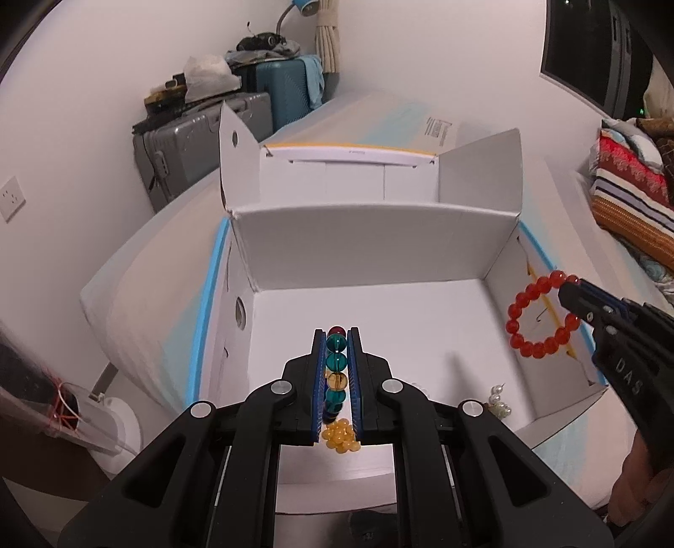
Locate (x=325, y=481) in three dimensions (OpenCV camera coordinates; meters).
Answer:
(-0.009, 0.186, 0.182)

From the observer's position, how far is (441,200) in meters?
0.458

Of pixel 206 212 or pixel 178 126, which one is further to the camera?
pixel 178 126

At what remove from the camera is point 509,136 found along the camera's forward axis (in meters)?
0.251

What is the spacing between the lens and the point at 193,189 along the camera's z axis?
0.484m

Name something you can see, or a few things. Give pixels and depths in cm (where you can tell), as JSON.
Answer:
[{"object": "open white box", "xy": [379, 236], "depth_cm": 26.4}, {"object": "multicoloured bead bracelet", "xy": [336, 367]}]

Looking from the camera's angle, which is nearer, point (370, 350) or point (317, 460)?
point (317, 460)

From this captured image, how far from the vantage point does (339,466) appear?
19.2 cm

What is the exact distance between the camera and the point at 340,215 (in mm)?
239

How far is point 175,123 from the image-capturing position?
1.623 feet

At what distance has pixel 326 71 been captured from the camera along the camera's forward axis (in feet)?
2.932

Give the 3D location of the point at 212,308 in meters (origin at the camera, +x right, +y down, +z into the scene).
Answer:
(-0.087, 0.022, 0.167)

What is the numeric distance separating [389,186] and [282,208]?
0.289m

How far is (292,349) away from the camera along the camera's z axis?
26.8cm

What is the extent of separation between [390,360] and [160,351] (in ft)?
0.897

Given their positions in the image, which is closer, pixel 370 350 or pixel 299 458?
pixel 299 458

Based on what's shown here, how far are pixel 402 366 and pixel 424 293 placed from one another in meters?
0.108

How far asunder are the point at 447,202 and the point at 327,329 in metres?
0.328
